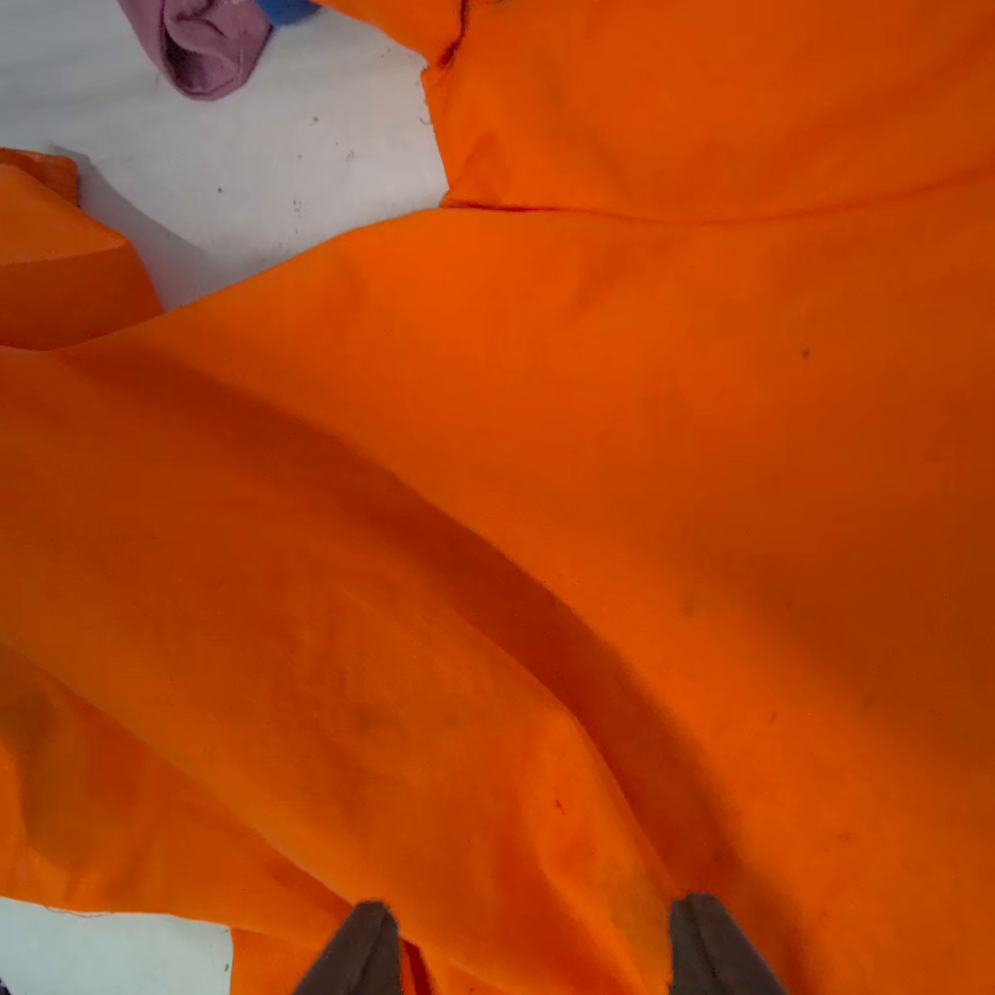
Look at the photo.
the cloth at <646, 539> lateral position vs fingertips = 3.2 centimeters right
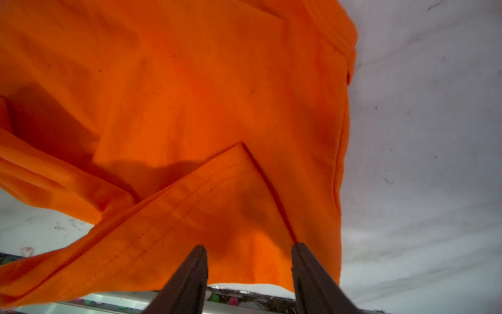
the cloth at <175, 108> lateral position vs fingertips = 4.8 centimeters left
